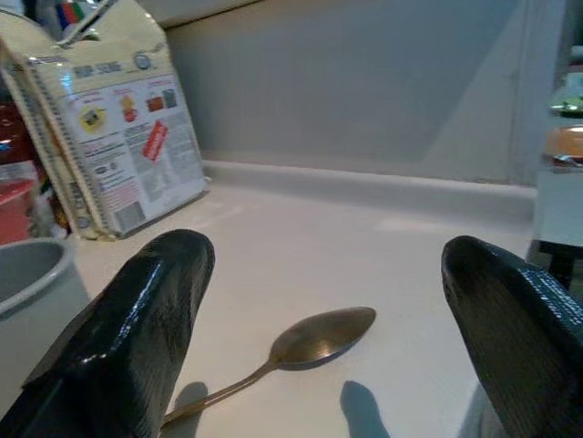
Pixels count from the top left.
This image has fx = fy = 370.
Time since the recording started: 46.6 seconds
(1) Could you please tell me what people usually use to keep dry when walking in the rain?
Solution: An umbrella or a raincoat
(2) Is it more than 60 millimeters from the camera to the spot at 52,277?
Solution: Yes
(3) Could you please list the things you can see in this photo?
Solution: I can see a metal spoon, a grey cup, a cream-coloured package with a printed label, some partly visible items at the edges, and two black gripper fingers.
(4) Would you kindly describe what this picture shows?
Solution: A spoon lies on a white surface between two black gripper fingers, with a grey cup and a printed package to the left and a plain wall behind.
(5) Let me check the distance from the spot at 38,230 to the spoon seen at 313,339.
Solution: ~262 millimeters
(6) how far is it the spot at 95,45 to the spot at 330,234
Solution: ~291 millimeters
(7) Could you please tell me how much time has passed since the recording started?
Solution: 46.6 seconds have passed since the recording started.
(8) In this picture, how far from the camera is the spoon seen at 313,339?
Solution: ~211 millimeters
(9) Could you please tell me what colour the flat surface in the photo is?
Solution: White
